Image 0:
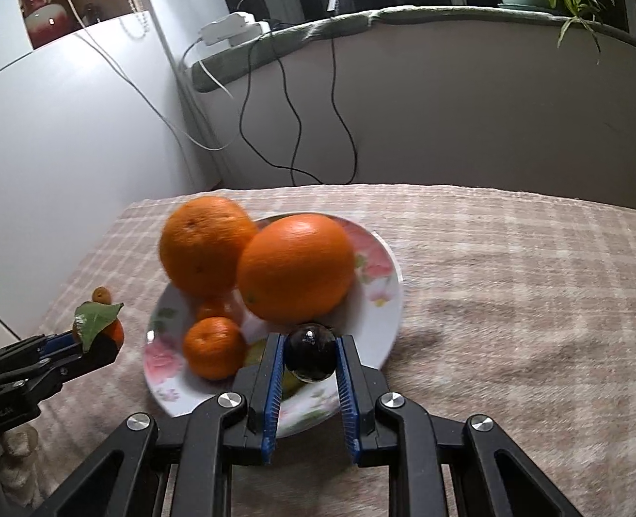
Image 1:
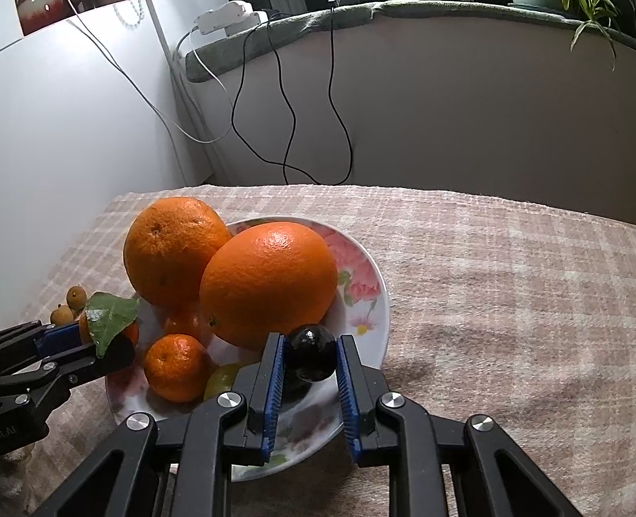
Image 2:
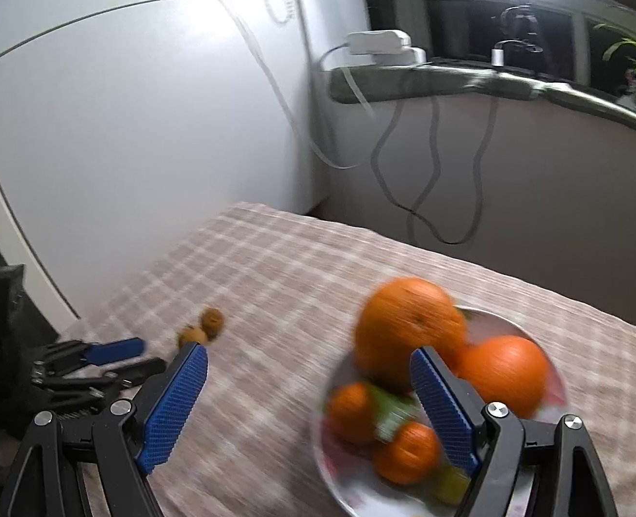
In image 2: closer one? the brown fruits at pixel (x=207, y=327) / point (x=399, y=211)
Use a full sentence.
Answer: The nearer to the camera, of the brown fruits at pixel (x=207, y=327) and point (x=399, y=211), is the brown fruits at pixel (x=207, y=327).
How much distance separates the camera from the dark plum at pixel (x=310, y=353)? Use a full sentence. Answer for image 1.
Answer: The dark plum at pixel (x=310, y=353) is at a depth of 0.108 metres.
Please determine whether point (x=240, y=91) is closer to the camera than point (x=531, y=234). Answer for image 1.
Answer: nope
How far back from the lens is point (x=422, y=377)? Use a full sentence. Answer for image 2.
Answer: From where the picture was taken, point (x=422, y=377) is about 0.101 metres away.
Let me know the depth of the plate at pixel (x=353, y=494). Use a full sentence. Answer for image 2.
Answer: The plate at pixel (x=353, y=494) appears at a camera distance of 0.125 metres.
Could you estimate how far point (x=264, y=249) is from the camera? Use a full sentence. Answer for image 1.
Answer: The depth of point (x=264, y=249) is 0.136 metres.
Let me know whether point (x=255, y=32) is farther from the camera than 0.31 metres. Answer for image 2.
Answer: yep
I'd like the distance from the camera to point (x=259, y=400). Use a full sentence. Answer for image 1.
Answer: The distance between the lens and point (x=259, y=400) is 0.076 metres.
